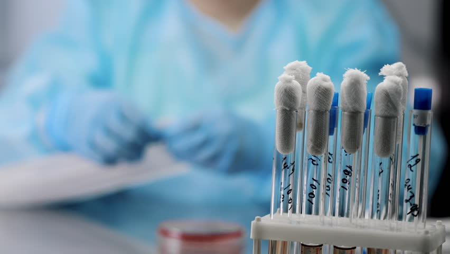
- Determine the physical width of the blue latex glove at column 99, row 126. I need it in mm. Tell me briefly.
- That'd be about 100 millimeters.
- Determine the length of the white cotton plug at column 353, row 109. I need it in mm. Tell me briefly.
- My estimate is 53 millimeters.
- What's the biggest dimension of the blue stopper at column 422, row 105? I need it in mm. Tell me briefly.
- Estimated 29 millimeters.
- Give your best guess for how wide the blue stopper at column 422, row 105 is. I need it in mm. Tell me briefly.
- 10 millimeters
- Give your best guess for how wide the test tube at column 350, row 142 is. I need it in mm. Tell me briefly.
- Roughly 13 millimeters.
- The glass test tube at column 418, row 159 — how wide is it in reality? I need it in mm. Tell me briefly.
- My estimate is 14 millimeters.
